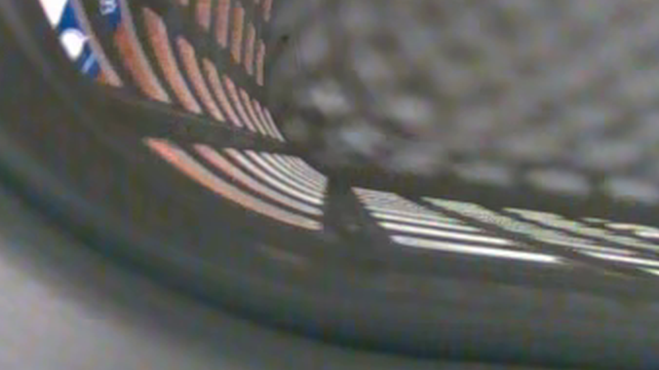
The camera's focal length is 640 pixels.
Operator: What's the range from the camera to point (268, 28)? Answer in m. Digits only.
Robot: 0.293
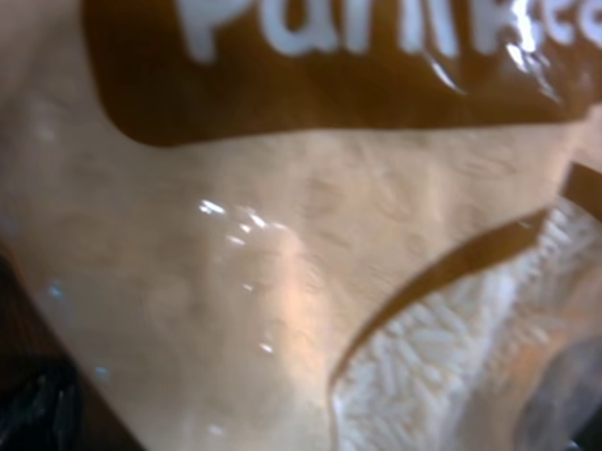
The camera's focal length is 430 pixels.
Operator: What's the range from the camera to point (413, 382)? Answer in m. Digits only.
Robot: 0.060
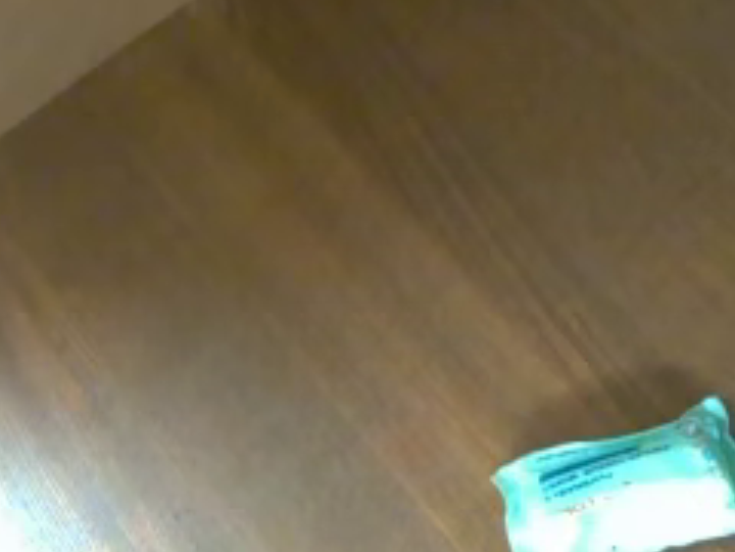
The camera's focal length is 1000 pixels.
Operator: What's the range from the camera to point (160, 406)? Answer in m. Digits only.
Robot: 0.550
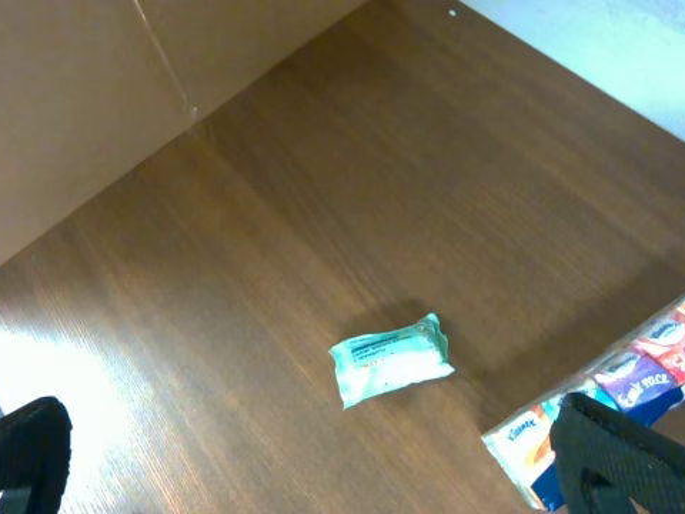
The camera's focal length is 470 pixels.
Operator: What's the range from the camera to point (655, 246)? Answer in m. Digits only.
Robot: 0.521
